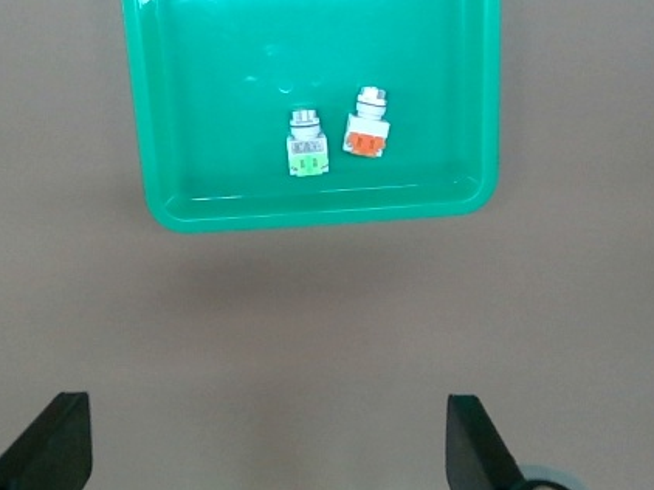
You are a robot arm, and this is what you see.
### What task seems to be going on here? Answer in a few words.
Picking or placing small parts

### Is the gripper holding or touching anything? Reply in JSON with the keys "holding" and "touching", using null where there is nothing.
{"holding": null, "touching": null}

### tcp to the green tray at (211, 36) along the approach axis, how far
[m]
0.407 meters

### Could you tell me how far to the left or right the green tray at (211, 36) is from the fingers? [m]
0.080 meters to the left

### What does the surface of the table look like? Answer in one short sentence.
It is a plain, greyish-brown surface with soft shadows on it.

